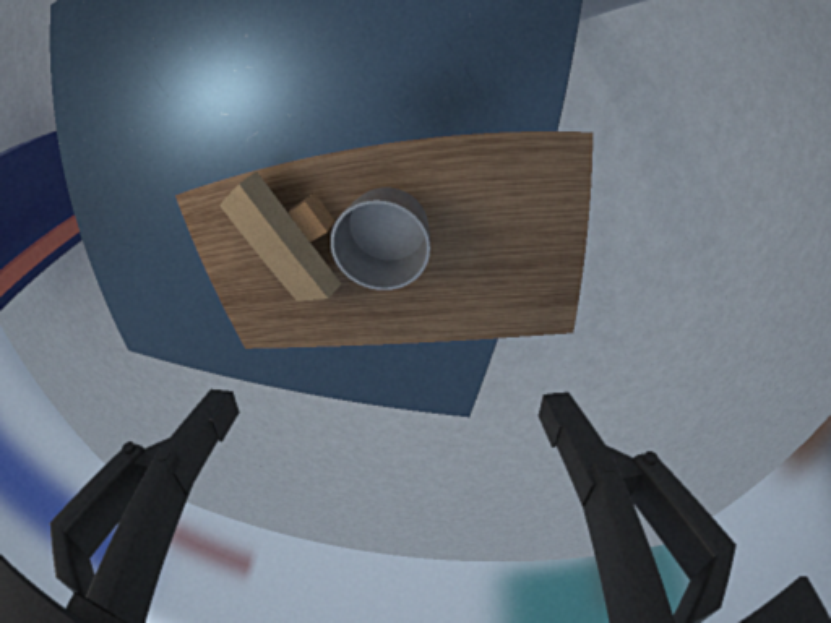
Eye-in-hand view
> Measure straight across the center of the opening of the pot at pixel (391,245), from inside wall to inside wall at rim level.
9.7 cm.
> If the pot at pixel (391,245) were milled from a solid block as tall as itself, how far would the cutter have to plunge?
5.4 cm.
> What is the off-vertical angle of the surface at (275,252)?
61°.
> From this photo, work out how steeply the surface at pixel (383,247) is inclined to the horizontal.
0°.
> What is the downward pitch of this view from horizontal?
52°.
